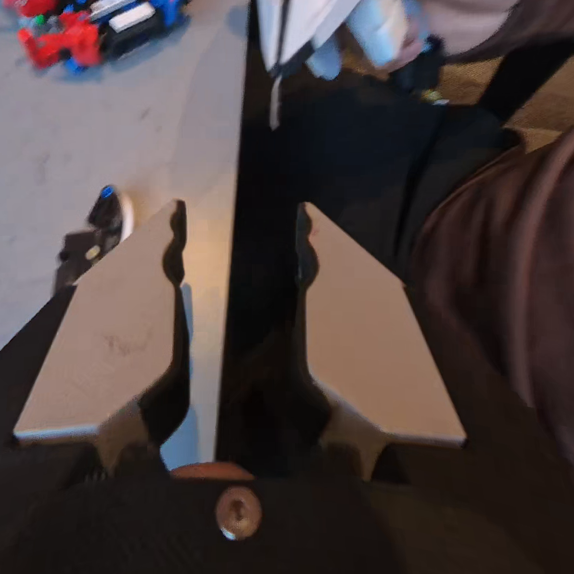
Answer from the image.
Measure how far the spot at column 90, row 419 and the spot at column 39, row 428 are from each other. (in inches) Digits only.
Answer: 0.3
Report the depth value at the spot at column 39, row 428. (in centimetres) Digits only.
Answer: 6.2
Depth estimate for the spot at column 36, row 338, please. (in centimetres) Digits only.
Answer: 7.6
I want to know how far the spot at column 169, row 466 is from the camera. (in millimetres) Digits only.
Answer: 183
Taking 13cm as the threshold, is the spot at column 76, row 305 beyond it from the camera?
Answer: No.
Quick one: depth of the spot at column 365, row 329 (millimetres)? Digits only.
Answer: 86
